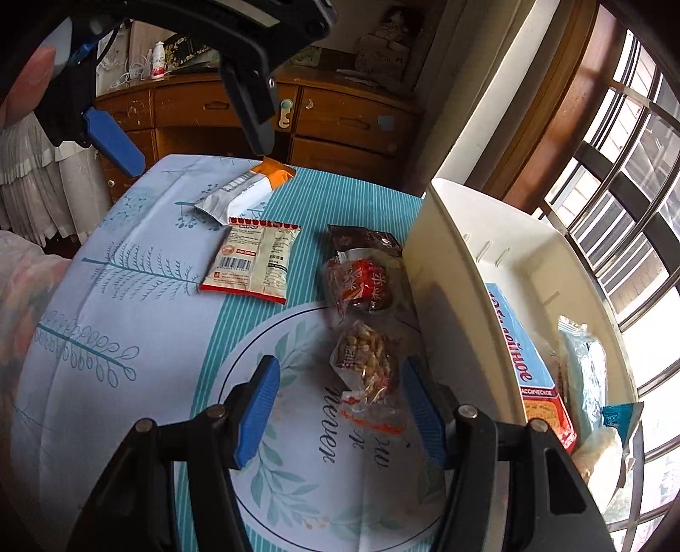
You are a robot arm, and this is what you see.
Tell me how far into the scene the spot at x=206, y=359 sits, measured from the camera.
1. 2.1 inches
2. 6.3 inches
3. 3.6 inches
2

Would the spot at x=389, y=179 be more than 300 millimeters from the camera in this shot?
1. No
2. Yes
2

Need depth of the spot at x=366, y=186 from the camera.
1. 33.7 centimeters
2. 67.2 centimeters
1

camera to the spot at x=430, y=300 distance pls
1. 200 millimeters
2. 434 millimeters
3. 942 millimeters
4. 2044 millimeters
1

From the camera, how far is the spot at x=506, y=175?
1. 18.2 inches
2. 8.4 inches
1

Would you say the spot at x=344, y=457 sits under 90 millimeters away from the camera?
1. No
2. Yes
1

